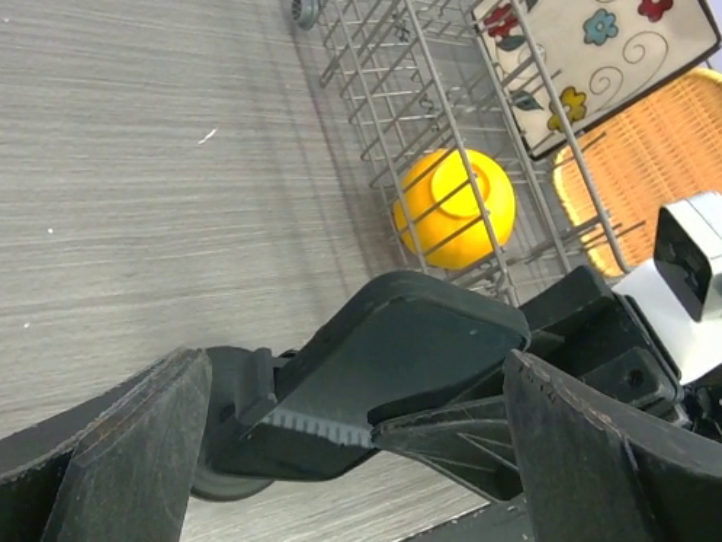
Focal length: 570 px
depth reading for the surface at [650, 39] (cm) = 55.5
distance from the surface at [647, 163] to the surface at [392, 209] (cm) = 29.7
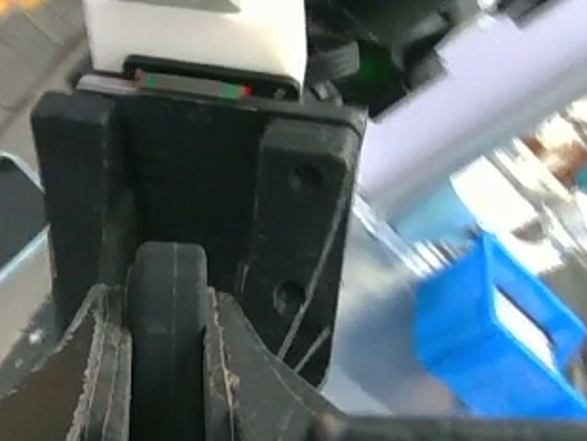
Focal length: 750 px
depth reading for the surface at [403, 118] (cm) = 92.5
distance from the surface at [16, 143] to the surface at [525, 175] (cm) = 105.5
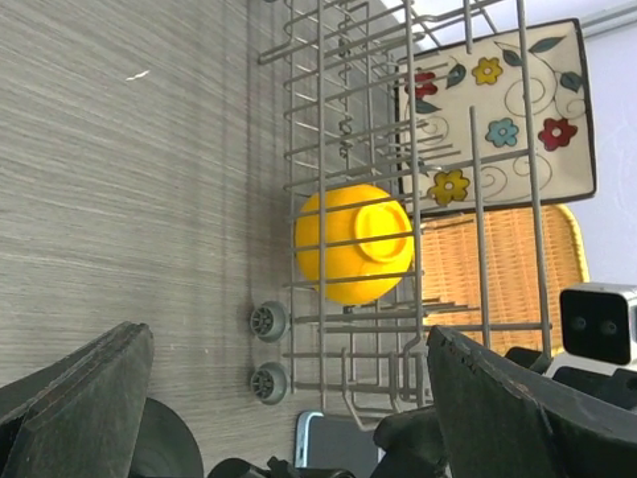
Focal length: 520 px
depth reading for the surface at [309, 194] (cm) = 55.0
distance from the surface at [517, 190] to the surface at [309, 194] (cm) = 23.8
